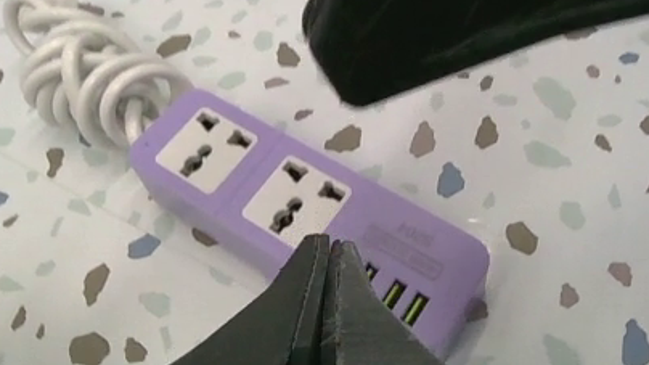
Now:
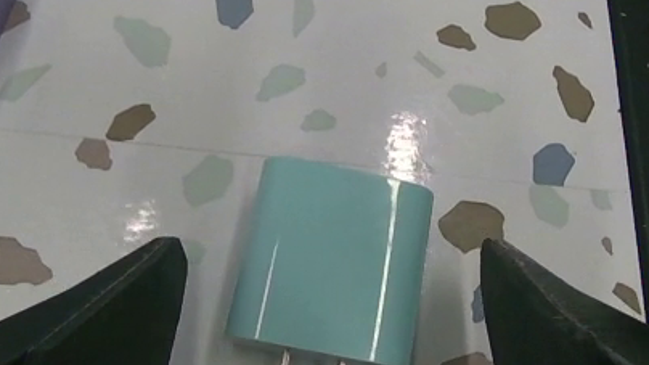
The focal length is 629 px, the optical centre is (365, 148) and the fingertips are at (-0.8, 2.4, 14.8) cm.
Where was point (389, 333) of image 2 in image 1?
out of view
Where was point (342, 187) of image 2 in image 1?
out of view
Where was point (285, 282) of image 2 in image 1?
out of view
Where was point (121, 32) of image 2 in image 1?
[547, 347]
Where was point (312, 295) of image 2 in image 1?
out of view
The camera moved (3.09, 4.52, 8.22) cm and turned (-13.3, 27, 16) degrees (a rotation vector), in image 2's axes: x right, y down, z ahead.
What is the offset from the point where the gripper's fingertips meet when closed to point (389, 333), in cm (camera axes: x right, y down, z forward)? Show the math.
Same point in image 1: out of view, so can't triangulate
Depth ≈ 13.7 cm
Right of the camera = (x − centre x) × depth ÷ focal length = (389 − 365) × 13.7 ÷ 629 = 0.5 cm
Down from the camera = (y − centre y) × depth ÷ focal length = (333 − 148) × 13.7 ÷ 629 = 4.0 cm
Offset = (right, down, depth) − fingertips = (0.5, 4.0, 13.7) − (-0.8, 2.4, 14.8) = (1.3, 1.6, -1.1) cm
Would the fingertips close on that exact spot? yes
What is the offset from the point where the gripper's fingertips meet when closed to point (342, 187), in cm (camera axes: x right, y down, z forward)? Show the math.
Same point in image 1: out of view, so can't triangulate
Depth ≈ 14.5 cm
Right of the camera = (x − centre x) × depth ÷ focal length = (342 − 365) × 14.5 ÷ 629 = -0.5 cm
Down from the camera = (y − centre y) × depth ÷ focal length = (187 − 148) × 14.5 ÷ 629 = 0.9 cm
Offset = (right, down, depth) − fingertips = (-0.5, 0.9, 14.5) − (-0.8, 2.4, 14.8) = (0.3, -1.5, -0.3) cm
Would the fingertips close on that exact spot? maybe
